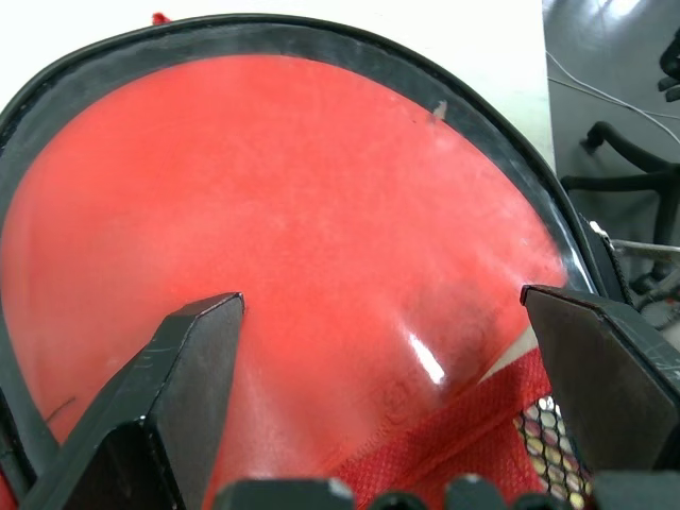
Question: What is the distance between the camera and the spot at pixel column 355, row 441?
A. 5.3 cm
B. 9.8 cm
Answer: B.

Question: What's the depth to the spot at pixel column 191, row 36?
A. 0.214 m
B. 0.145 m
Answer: B.

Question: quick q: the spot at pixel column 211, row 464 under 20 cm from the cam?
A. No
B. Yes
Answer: B.

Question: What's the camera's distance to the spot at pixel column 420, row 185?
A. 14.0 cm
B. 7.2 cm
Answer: A.

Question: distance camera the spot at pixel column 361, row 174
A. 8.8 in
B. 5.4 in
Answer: B.

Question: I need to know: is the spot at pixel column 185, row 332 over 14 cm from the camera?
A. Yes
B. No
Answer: B.

